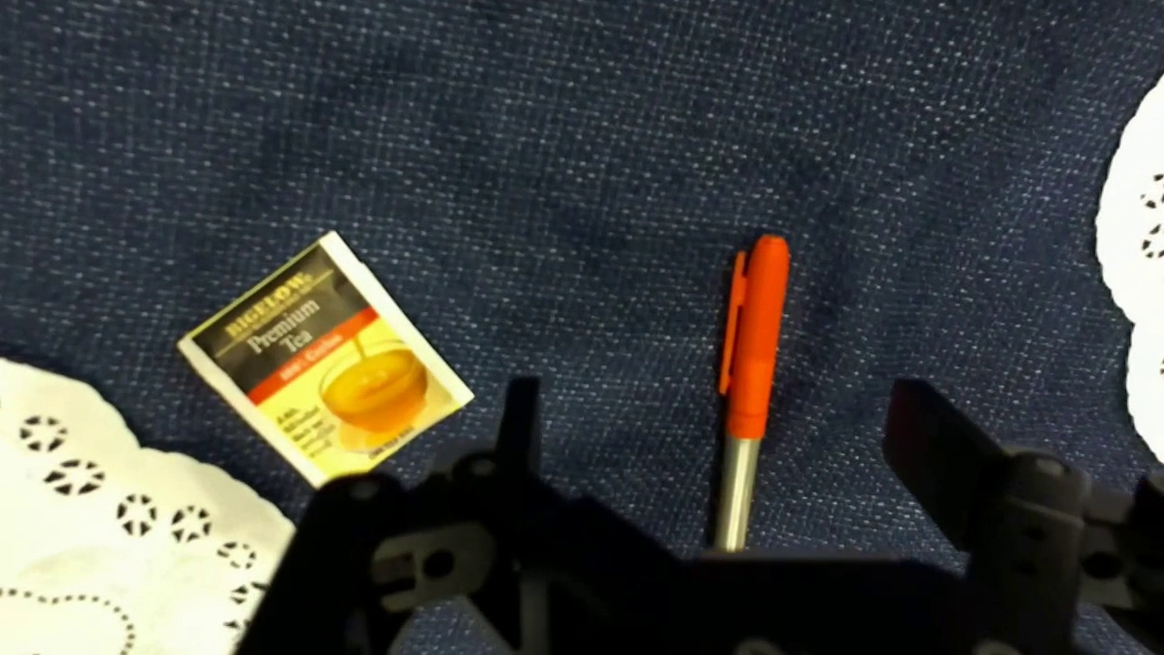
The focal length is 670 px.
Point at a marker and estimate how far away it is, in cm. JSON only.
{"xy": [757, 340], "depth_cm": 20.3}
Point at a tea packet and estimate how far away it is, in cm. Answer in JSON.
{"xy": [327, 363], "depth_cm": 19.3}
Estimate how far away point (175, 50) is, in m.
0.17
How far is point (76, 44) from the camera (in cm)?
16.2
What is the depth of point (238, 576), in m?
0.21
